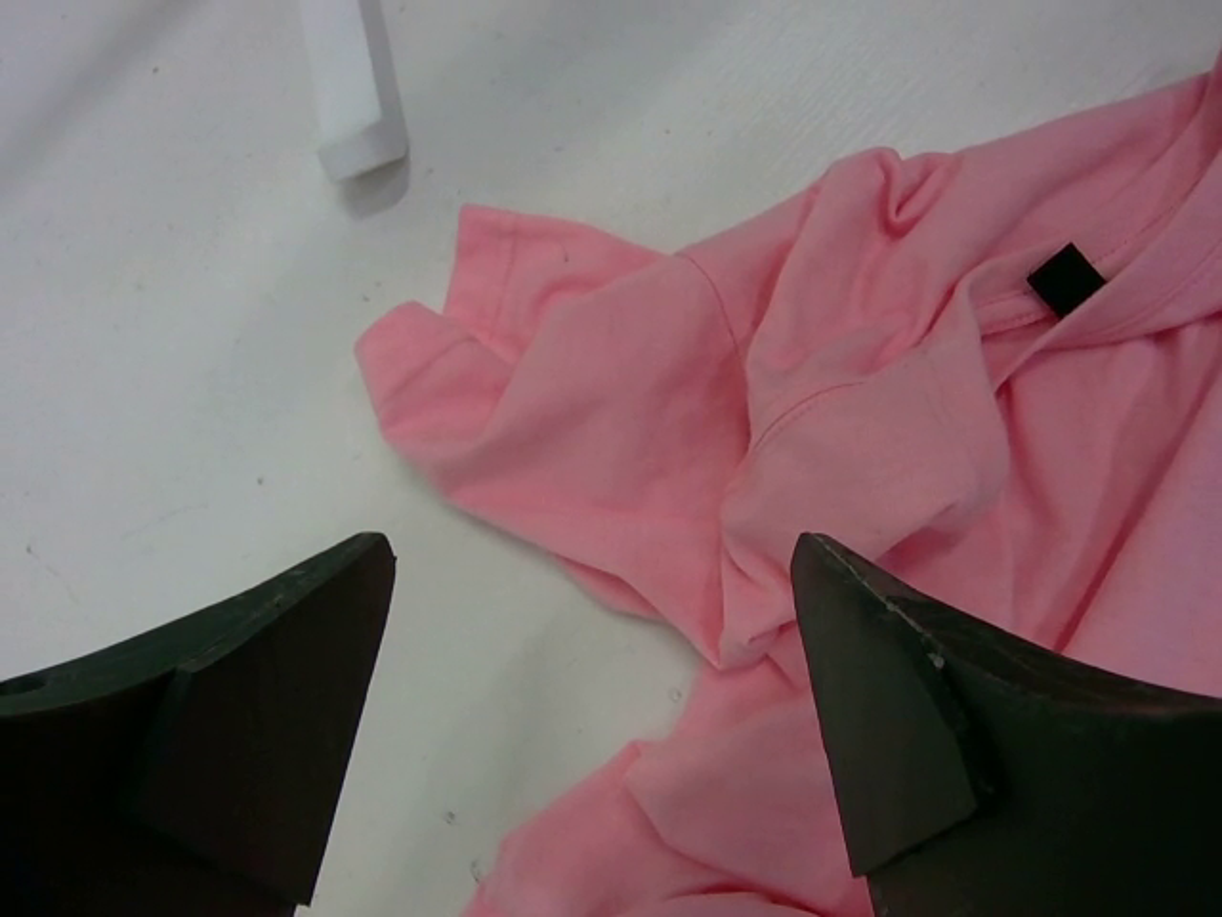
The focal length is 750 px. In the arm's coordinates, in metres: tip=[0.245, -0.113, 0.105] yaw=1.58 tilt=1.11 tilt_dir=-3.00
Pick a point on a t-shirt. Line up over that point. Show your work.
T-shirt: at (846, 367)
Spot straight below the gripper: (674, 578)
Gap right in the image: about 0.056 m
Gap up in the image: about 0.055 m
Image right, in the arm's axes = (cos(yaw), sin(yaw)) = (cos(1.58), sin(1.58)) = (-0.009, 1.000)
Image up, in the arm's axes = (-sin(yaw), cos(yaw)) = (-1.000, -0.009)
Move = gap right * image right + gap up * image up = 0.056 * (-0.009, 1.000) + 0.055 * (-1.000, -0.009) = (-0.056, 0.056) m
Goal = tip + move = (0.245, -0.113) + (-0.056, 0.056) = (0.189, -0.057) m
Distance to move = sqrt((-0.056)^2 + 0.056^2) = 0.079 m
Lined up to begin with (within 0.02 m)? 0.079 >= 0.02, so no
